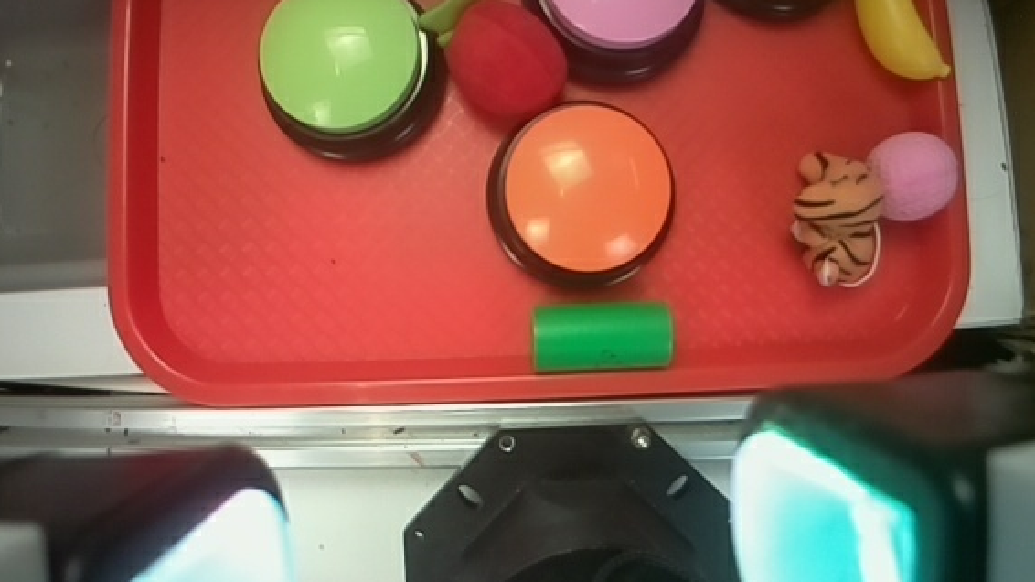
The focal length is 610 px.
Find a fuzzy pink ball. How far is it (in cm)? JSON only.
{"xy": [917, 176], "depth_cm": 25.9}
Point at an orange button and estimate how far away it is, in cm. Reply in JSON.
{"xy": [587, 185], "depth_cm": 26.1}
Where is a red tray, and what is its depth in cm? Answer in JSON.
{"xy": [207, 315], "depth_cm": 29.3}
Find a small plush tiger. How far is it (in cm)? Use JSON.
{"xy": [840, 211], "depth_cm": 25.1}
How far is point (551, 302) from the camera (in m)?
0.29
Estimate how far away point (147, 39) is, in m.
0.29
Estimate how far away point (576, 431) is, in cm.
27.4
